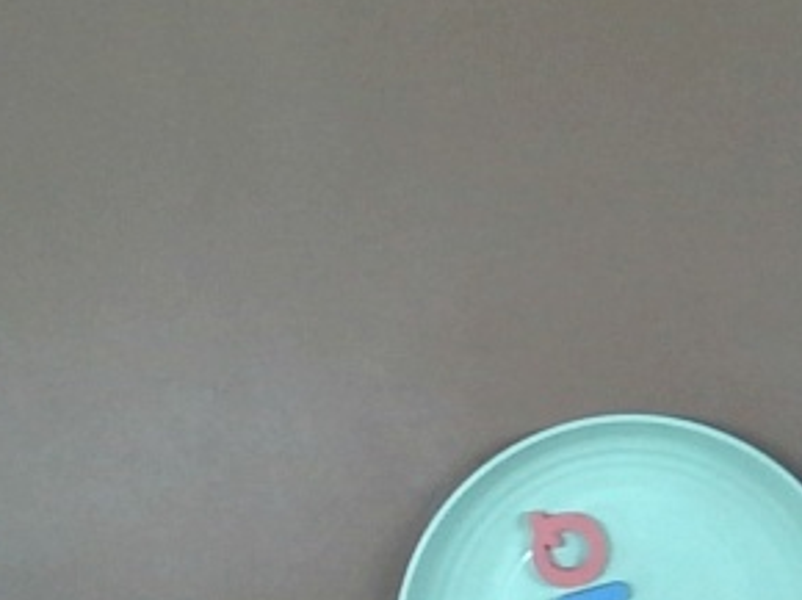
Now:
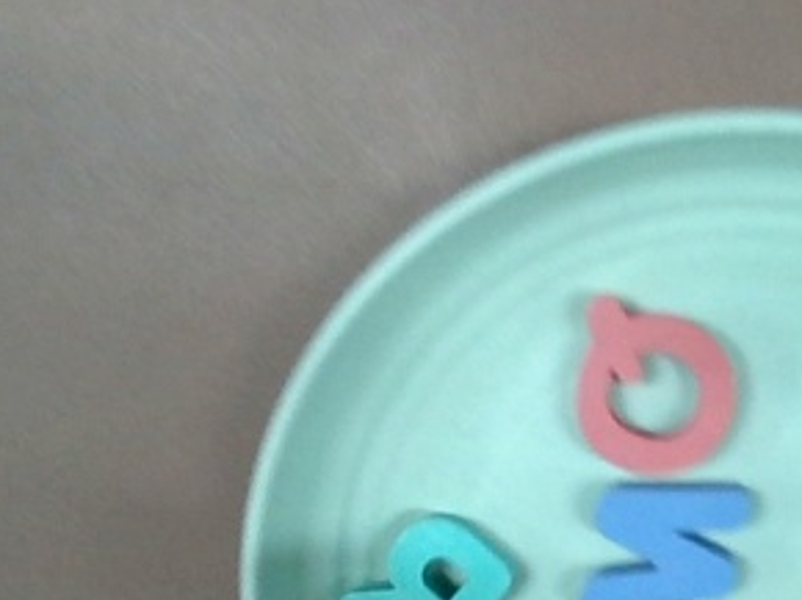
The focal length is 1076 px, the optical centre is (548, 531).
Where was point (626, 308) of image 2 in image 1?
[544, 514]
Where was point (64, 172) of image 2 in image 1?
[263, 520]
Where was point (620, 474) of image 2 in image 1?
[562, 591]
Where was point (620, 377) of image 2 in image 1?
[550, 546]
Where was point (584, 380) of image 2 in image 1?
[534, 551]
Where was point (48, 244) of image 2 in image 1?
[259, 556]
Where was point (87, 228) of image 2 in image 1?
[277, 543]
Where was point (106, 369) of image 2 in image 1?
out of view
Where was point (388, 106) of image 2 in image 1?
[414, 453]
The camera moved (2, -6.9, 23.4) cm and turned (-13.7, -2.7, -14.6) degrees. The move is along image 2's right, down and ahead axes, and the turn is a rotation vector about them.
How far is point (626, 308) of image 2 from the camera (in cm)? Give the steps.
In image 1: (544, 514)
Lens distortion: small
Corrected for the turn = (544, 514) rotated by (13.7, 2.7, 14.6) degrees = (633, 259)
Shift in y = 259 - 308 = -49 px
Pixels from centre = 259 - 531 = -272 px
Depth = (focal length * move down - pixels from centre * move ahead) / shift = (1076 * (-6.9) - (-272) * 23.4) / (-49) = (-7424.4 - (-6364.8)) / (-49) = -1059.6 / (-49) = 21.6 cm
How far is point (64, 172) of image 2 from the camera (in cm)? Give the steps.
In image 1: (263, 520)
Lens distortion: small
Corrected for the turn = (263, 520) rotated by (13.7, 2.7, 14.6) degrees = (352, 193)
Shift in x = 352 - 64 = 288 px
Pixels from centre = 352 - 548 = -196 px
Depth = (focal length * move right - pixels from centre * move ahead) / shift = (1076 * 2 - (-196) * 23.4) / 288 = (2152 - (-4586.4)) / 288 = 6738.4 / 288 = 23.4 cm
